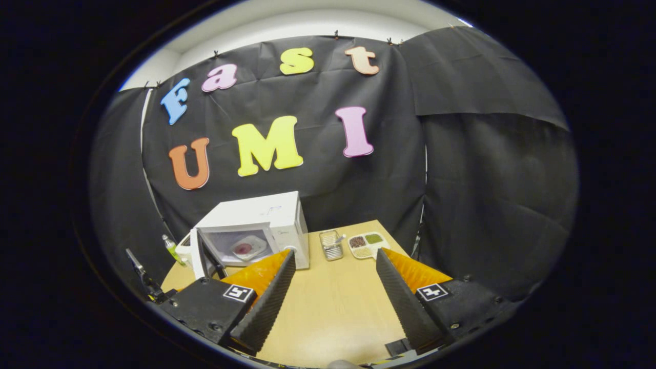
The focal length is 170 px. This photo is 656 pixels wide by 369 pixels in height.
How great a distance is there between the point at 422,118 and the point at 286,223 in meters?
0.978

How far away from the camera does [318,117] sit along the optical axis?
771 millimetres

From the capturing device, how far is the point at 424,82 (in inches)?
24.87

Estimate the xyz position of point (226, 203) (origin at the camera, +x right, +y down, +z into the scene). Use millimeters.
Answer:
(-510, 83, 686)

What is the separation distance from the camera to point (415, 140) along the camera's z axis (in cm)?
84.2

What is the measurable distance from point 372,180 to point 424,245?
2.367 feet

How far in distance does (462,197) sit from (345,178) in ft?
2.183

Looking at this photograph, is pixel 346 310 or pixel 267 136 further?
pixel 267 136

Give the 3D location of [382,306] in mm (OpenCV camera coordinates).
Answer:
(153, 391, 338)

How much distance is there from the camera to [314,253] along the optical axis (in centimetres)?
64.0

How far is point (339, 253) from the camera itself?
1.964 ft

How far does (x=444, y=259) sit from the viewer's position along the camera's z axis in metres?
0.798

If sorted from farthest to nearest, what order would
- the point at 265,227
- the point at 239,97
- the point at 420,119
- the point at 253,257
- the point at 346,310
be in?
the point at 420,119 → the point at 239,97 → the point at 253,257 → the point at 265,227 → the point at 346,310

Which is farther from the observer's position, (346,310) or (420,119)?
(420,119)

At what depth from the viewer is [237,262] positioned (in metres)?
0.525

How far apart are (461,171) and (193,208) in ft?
5.013

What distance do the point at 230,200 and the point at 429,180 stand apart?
119.2 centimetres

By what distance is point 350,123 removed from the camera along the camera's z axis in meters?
0.788

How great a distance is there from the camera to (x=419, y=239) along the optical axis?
1.080 meters

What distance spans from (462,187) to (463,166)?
0.414 ft

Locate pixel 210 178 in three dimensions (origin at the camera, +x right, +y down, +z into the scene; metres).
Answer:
(-0.652, -0.066, 0.711)

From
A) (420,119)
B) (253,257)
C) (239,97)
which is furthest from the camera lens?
(420,119)

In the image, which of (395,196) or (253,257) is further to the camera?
(395,196)
